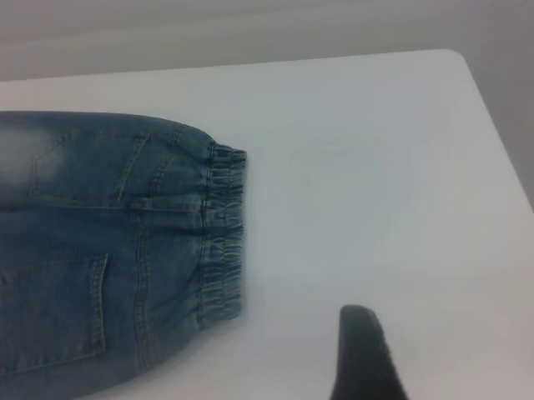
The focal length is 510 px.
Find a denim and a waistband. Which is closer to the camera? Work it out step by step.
Denim: pixel (121, 221), depth ≈ 53.9 cm
Waistband: pixel (219, 295), depth ≈ 46.7 cm
Comparison: 46.7 < 53.9
Closer to the camera: waistband
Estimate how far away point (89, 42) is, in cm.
76.3
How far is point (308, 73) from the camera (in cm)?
68.2
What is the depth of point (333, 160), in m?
0.577
